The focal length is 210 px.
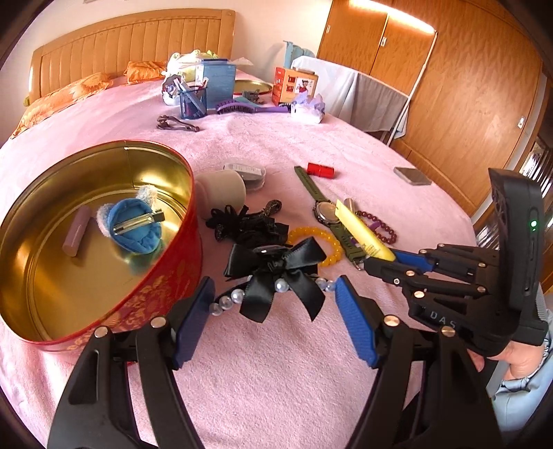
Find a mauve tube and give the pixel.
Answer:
(76, 229)

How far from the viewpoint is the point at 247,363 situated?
0.478 feet

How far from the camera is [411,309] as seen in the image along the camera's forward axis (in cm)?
11.0

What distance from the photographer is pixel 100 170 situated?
8.96 inches

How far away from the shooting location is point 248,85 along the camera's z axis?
0.866 meters

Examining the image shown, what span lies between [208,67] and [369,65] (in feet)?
5.685

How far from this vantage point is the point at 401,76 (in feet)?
3.995

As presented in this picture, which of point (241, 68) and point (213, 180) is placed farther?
point (241, 68)

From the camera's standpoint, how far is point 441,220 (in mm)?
367

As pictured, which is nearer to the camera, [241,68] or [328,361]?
[328,361]

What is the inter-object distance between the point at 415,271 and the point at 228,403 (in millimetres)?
178

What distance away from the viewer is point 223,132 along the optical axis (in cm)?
45.9

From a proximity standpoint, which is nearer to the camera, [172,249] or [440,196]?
[172,249]

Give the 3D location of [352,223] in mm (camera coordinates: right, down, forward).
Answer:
(73, -3, 190)

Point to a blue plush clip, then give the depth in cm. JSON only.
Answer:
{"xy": [132, 224], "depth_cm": 18.1}

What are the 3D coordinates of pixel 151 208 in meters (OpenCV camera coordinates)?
(-0.142, -0.021, 0.214)

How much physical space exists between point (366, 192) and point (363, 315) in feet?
1.171

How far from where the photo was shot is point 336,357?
0.521 feet

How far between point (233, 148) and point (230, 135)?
0.060m
